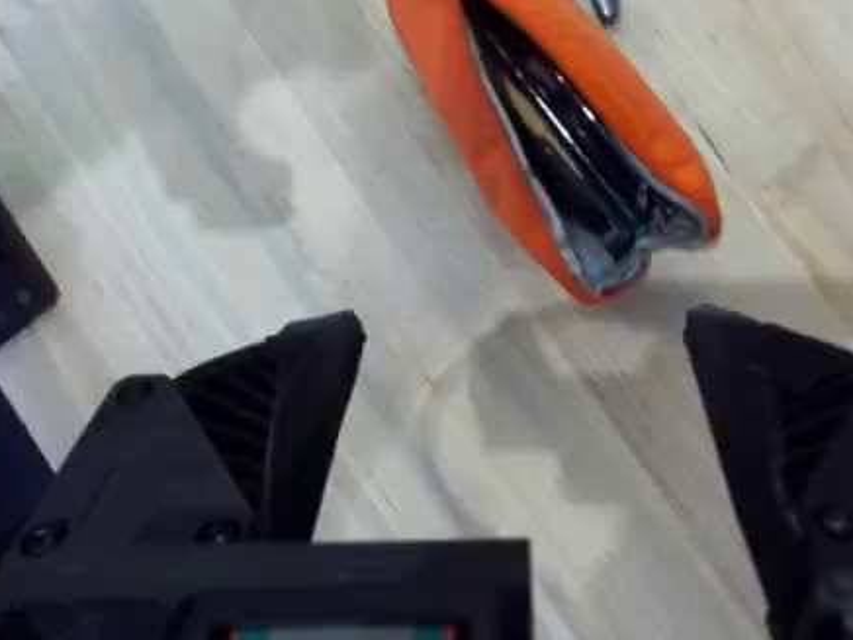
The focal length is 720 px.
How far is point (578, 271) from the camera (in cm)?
33.7
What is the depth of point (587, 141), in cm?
37.1
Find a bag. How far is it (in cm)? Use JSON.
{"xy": [591, 177], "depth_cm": 37.3}
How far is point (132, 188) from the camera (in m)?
0.447
